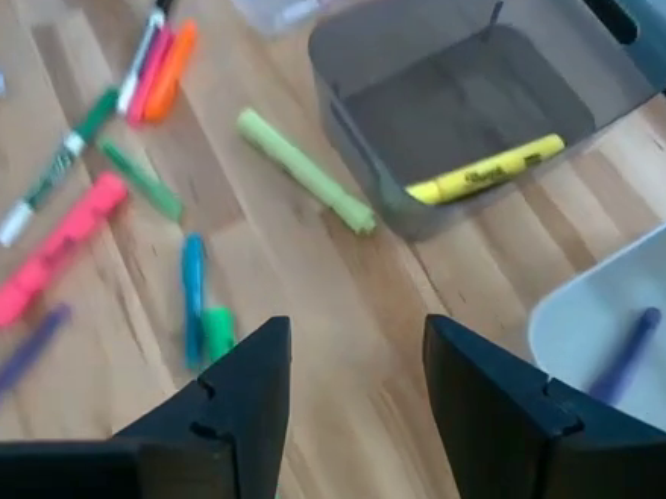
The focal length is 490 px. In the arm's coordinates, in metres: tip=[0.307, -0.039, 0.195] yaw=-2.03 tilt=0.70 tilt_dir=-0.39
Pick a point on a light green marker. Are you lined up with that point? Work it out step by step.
Light green marker: at (304, 170)
Going straight down, the gripper lands at: (354, 391)
Error right in the picture ≈ -0.031 m
Error up in the picture ≈ 0.145 m
Picture right, in the arm's axes = (cos(yaw), sin(yaw)) = (cos(-2.03), sin(-2.03)) = (-0.443, -0.896)
Picture up, in the arm's axes = (-sin(yaw), cos(yaw)) = (0.896, -0.443)
Move = error right · picture right + error up · picture up = -0.031 · (-0.443, -0.896) + 0.145 · (0.896, -0.443) = (0.144, -0.036) m
Target = tip + move = (0.307, -0.039) + (0.144, -0.036) = (0.451, -0.075) m
Distance to move = √(0.144² + (-0.036)²) = 0.148 m
Lined up (within 0.02 m)? 0.148 ≥ 0.02, so no
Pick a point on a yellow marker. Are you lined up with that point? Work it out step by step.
Yellow marker: at (484, 170)
Going straight down, the gripper lands at: (354, 391)
Error right in the picture ≈ 0.090 m
Error up in the picture ≈ 0.140 m
Picture right, in the arm's axes = (cos(yaw), sin(yaw)) = (cos(-2.03), sin(-2.03)) = (-0.443, -0.896)
Picture up, in the arm's axes = (-sin(yaw), cos(yaw)) = (0.896, -0.443)
Move = error right · picture right + error up · picture up = 0.090 · (-0.443, -0.896) + 0.140 · (0.896, -0.443) = (0.086, -0.143) m
Target = tip + move = (0.307, -0.039) + (0.086, -0.143) = (0.393, -0.182) m
Distance to move = √(0.086² + (-0.143)²) = 0.167 m
Lined up (within 0.02 m)? 0.167 ≥ 0.02, so no
